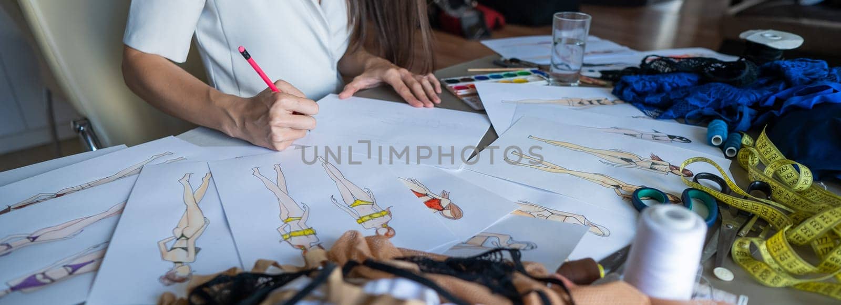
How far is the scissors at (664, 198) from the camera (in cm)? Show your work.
Edge pixels: (632, 193), (719, 212)
Physical size across the line of sight ≈ 11.7 cm
Size in the image = √((719 − 632)² + (212 − 193)²) = 89 px
Focal length ≈ 490 px
Distance from the camera = focal length × physical size ÷ size in the image = 490 × 11.7 ÷ 89 = 64.4 cm
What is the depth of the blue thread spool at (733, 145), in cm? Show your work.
Edge pixels: (739, 132), (725, 157)
Physical size across the line of sight ≈ 4.5 cm
Size in the image = √((739 − 725)² + (157 − 132)²) = 29 px
Distance from the camera = focal length × physical size ÷ size in the image = 490 × 4.5 ÷ 29 = 76.0 cm
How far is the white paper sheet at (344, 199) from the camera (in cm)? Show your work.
Edge pixels: (237, 253), (451, 231)
Physical size across the line of sight ≈ 27.7 cm
Size in the image = √((451 − 237)² + (253 − 231)²) = 215 px
Distance from the camera = focal length × physical size ÷ size in the image = 490 × 27.7 ÷ 215 = 63.1 cm
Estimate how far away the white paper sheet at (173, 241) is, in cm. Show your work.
Edge pixels: (99, 266), (242, 265)
Physical size across the line of sight ≈ 16.3 cm
Size in the image = √((242 − 99)² + (266 − 265)²) = 143 px
Distance from the camera = focal length × physical size ÷ size in the image = 490 × 16.3 ÷ 143 = 55.9 cm
